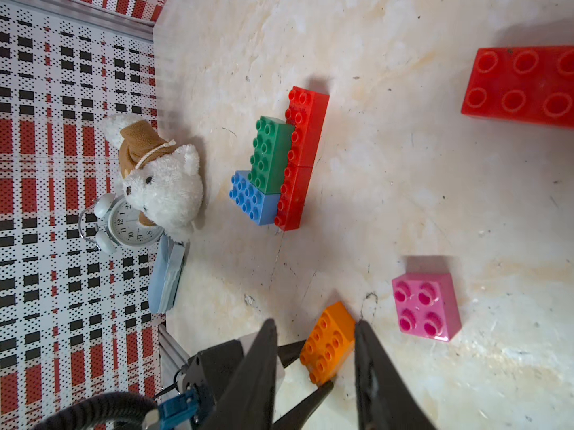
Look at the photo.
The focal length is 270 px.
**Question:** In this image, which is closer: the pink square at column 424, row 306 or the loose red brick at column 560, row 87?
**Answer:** The loose red brick.

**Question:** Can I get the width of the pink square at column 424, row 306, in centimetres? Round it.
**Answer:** Approx. 4 centimetres.

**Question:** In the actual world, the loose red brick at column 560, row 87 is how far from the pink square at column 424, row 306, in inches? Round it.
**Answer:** Approx. 5 inches.

